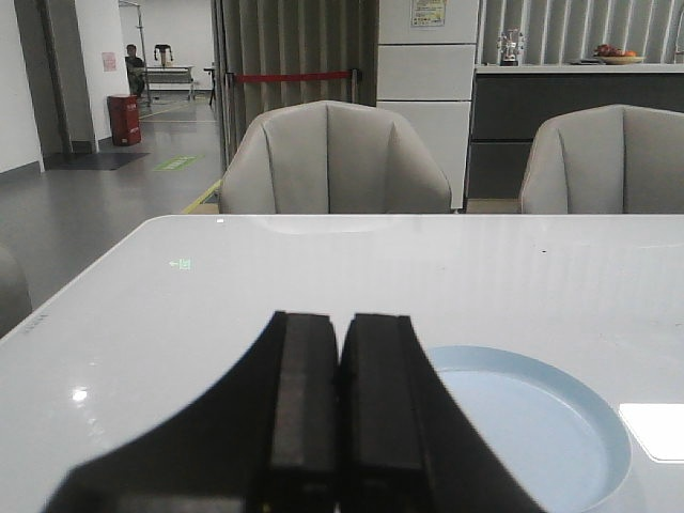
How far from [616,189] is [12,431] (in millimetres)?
1087

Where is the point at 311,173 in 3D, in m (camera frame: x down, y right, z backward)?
(-0.133, -0.071, -1.183)

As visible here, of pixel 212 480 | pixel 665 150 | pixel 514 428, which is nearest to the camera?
pixel 212 480

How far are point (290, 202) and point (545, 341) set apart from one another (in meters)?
0.745

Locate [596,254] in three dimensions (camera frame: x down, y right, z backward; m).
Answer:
(0.030, 0.348, -0.724)

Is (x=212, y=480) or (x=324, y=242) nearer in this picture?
(x=212, y=480)

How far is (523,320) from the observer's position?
555mm

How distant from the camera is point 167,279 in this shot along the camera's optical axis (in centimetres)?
66.7

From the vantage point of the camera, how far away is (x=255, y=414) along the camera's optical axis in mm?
76

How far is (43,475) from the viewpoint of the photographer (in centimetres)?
35.8

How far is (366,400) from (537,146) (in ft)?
3.509

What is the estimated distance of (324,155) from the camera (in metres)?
1.196

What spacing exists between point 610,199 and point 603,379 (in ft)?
2.413

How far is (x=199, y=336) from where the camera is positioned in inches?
20.89

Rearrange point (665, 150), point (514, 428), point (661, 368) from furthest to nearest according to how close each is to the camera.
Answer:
point (665, 150) → point (661, 368) → point (514, 428)

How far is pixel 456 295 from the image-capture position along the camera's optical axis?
612 mm

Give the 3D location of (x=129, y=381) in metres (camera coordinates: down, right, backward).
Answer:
(0.129, -0.186, -0.460)

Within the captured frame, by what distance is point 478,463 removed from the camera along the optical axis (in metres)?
0.071

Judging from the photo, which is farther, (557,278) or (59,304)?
(557,278)

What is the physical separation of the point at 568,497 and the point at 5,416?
41.7cm

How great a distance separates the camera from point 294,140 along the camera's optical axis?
1.168m
